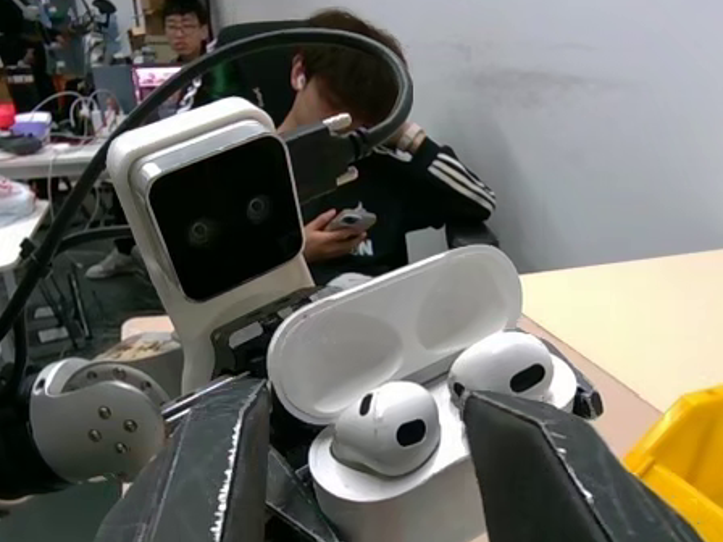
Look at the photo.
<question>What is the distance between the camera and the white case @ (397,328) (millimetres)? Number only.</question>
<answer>124</answer>
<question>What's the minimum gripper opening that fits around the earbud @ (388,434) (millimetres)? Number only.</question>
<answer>18</answer>
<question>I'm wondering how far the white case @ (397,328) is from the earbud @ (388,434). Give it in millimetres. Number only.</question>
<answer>22</answer>
